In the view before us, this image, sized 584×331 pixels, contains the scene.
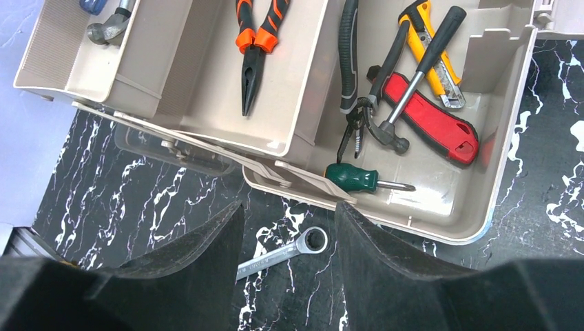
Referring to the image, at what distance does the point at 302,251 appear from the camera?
0.361 meters

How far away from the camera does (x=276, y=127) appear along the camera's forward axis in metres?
0.272

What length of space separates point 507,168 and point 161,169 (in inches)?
19.34

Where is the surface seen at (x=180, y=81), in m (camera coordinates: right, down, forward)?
(-0.119, -0.093, 0.316)

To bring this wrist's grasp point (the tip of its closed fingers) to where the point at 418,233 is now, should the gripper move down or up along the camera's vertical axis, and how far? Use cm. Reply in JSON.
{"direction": "down", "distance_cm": 2.9}

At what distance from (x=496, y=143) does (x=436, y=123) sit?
91mm

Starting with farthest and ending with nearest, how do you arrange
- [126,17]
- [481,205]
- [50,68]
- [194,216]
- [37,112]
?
[37,112] > [194,216] > [50,68] > [126,17] > [481,205]

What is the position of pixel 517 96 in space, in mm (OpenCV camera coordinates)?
(157, -51, 206)

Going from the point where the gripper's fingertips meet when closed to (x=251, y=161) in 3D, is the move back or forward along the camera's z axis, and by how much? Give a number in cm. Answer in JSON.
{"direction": "forward", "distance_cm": 13.3}

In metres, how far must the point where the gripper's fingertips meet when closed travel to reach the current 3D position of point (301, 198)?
0.117

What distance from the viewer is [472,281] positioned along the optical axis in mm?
42

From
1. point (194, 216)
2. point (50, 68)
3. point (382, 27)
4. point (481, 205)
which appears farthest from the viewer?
point (194, 216)

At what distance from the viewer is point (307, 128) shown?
23.9 cm

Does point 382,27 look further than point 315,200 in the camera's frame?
Yes

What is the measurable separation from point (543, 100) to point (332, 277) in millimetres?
286

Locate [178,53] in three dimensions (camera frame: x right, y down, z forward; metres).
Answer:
(-0.116, -0.116, 0.300)

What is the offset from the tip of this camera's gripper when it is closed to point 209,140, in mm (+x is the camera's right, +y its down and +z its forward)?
(-72, -44, 117)

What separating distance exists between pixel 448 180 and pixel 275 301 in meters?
0.248

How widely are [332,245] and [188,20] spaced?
0.286 meters

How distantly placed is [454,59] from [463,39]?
0.082ft

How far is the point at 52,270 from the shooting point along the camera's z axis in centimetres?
3.5

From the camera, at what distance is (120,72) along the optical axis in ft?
0.727

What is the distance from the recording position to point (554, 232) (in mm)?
268

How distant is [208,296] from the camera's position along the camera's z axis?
8.7 cm

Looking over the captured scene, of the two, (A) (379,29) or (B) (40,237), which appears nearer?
(A) (379,29)

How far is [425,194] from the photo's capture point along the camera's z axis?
319 mm

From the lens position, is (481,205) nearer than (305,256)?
Yes
